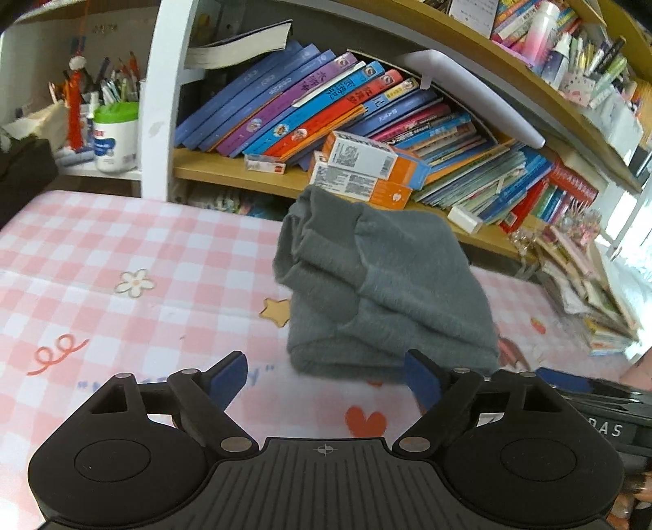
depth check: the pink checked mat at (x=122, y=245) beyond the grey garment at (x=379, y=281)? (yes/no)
yes

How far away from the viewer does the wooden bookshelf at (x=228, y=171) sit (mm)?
374 millimeters

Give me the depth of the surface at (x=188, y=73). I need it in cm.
28.9 centimeters

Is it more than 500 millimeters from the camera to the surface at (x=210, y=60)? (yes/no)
no

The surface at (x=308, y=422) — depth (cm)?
20.4 centimeters

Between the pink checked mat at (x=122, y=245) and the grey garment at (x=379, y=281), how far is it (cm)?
26.6 centimeters

